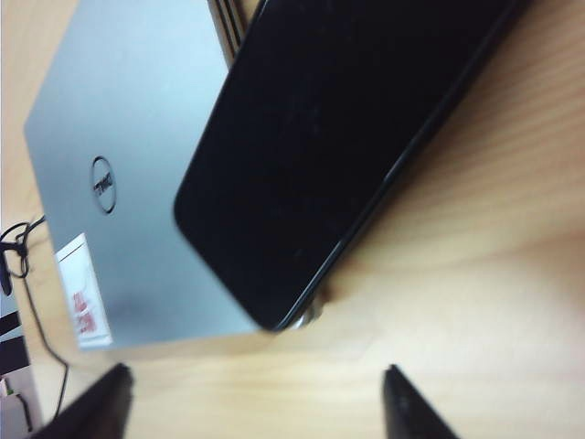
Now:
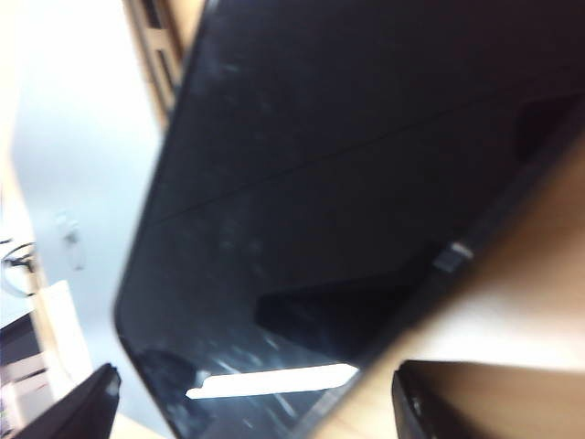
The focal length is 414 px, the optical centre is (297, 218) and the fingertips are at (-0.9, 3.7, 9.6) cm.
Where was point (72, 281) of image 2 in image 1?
[96, 229]
